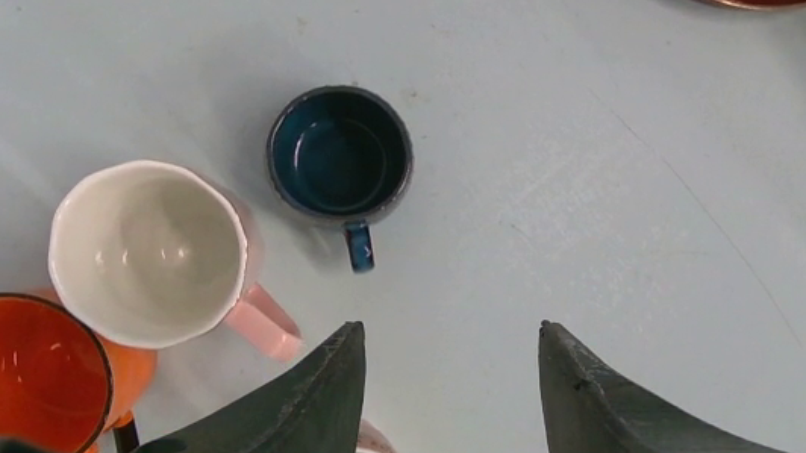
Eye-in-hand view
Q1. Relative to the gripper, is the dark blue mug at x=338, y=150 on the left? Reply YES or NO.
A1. YES

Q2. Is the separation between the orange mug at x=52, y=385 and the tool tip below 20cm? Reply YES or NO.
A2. NO

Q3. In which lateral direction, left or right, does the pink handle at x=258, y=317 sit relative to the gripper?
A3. left

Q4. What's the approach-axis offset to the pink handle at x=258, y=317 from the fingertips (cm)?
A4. about 7.9cm

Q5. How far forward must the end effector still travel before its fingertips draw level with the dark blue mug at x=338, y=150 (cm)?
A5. about 21.4cm

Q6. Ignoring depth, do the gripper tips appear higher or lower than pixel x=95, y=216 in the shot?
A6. lower

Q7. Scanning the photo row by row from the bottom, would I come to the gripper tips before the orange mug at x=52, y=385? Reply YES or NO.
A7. NO

